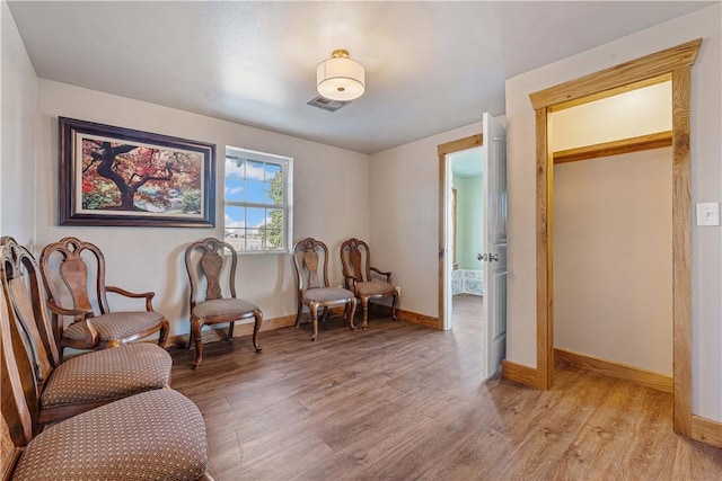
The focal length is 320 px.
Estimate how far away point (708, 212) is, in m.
1.663
